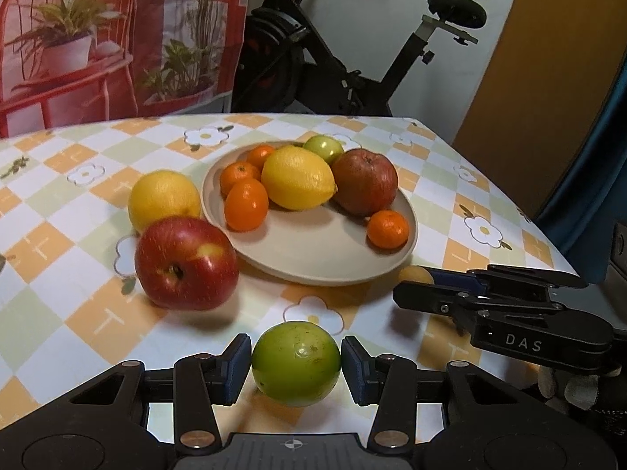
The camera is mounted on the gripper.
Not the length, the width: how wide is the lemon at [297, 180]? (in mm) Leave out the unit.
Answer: 56
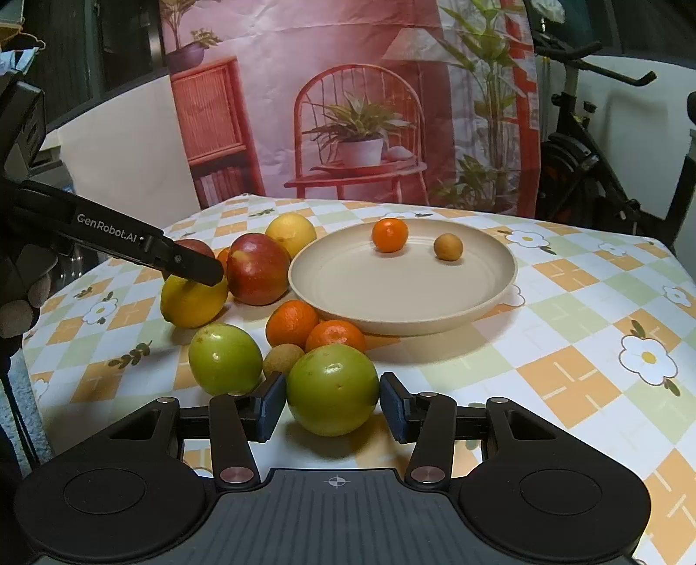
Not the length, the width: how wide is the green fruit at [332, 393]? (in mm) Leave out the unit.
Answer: 40
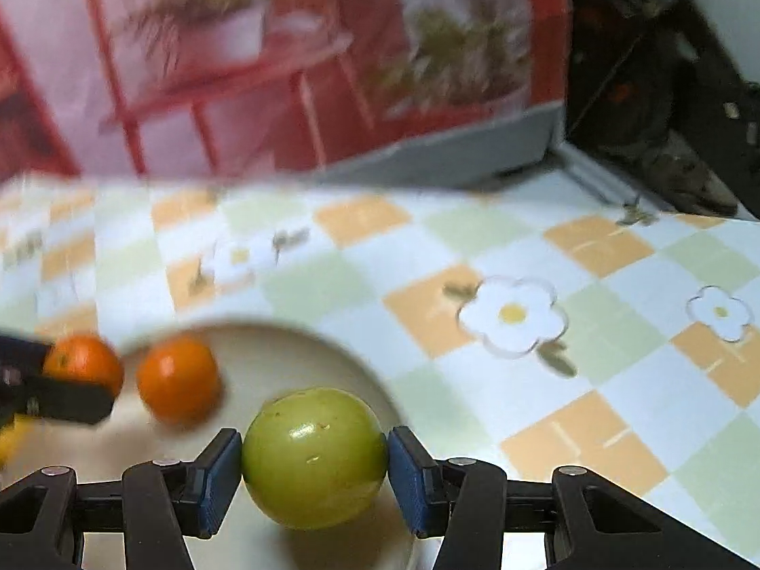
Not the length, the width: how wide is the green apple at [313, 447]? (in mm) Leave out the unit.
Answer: 39
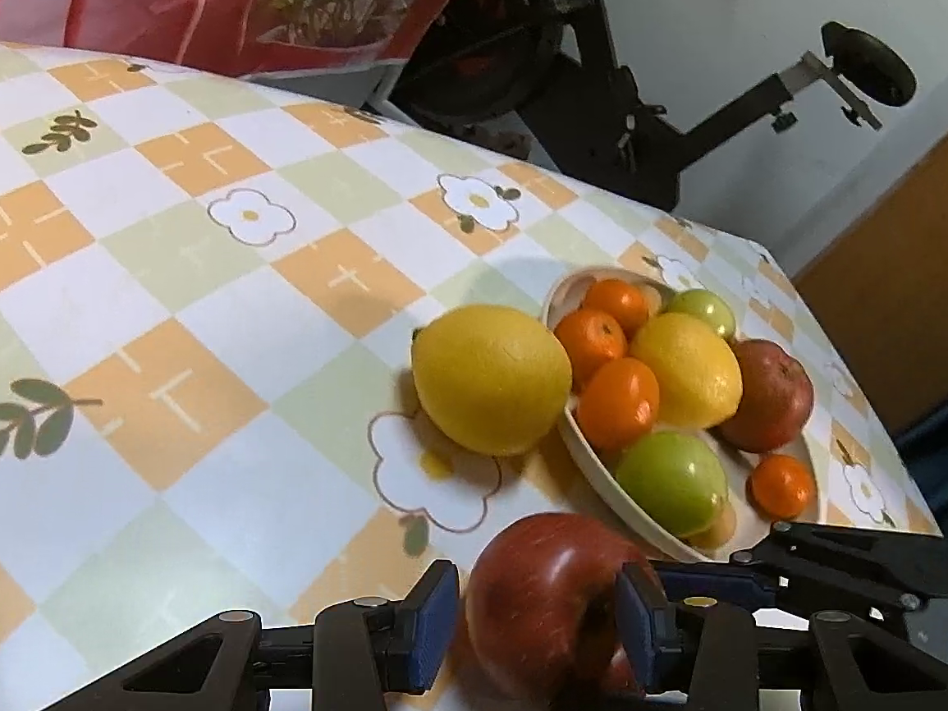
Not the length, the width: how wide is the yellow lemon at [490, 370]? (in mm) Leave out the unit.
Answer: 59
